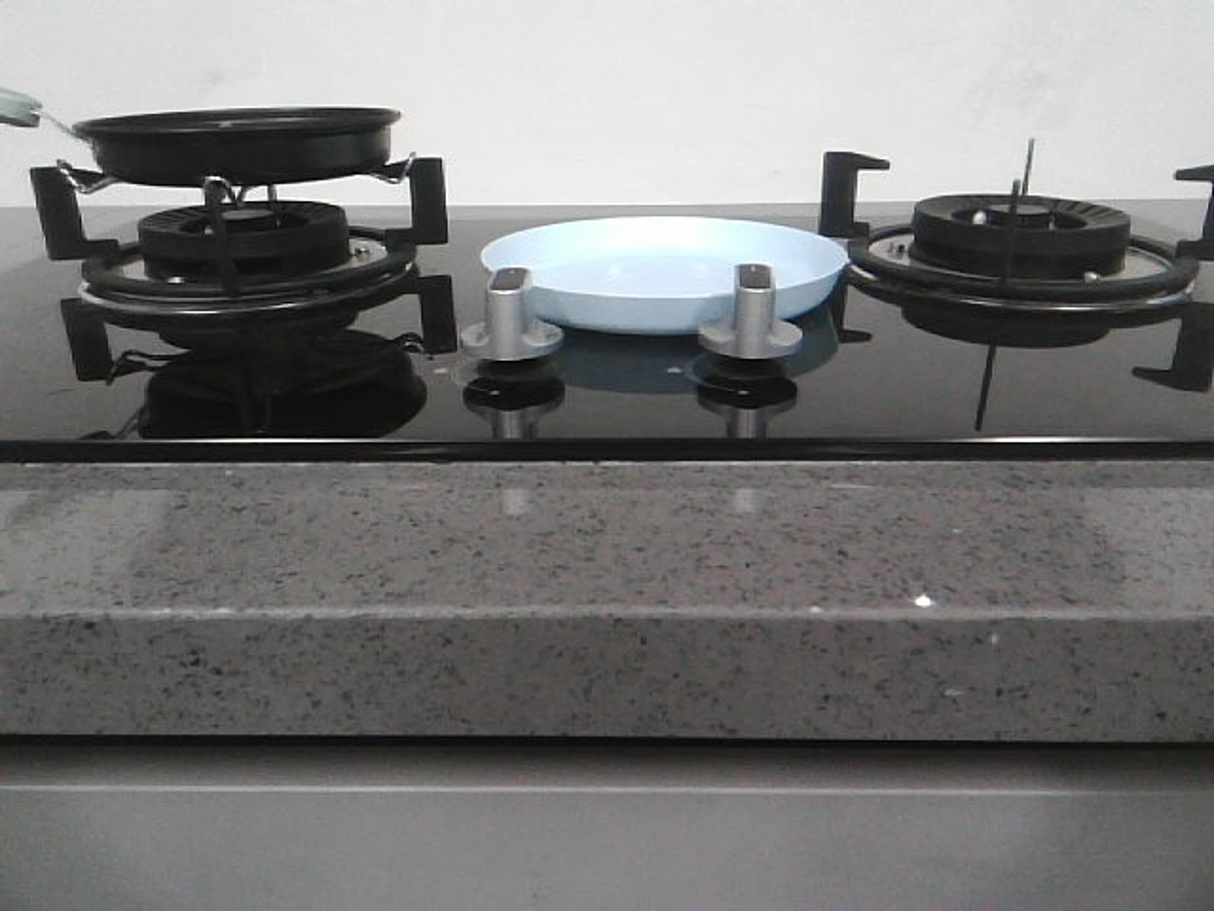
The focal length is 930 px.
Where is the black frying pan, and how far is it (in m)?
(200, 145), 0.438 m
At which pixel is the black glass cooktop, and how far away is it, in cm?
(875, 376), 83.5 cm
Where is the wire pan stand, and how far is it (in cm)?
(76, 179), 50.3 cm
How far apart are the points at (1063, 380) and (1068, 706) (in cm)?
67.3
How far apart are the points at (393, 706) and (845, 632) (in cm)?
11.8
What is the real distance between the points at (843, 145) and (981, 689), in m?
0.620
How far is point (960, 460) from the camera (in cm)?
31.2
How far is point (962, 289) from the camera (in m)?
0.463
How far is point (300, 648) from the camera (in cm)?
23.9
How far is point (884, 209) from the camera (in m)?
0.783
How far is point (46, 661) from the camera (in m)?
0.242
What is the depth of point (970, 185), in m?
0.775
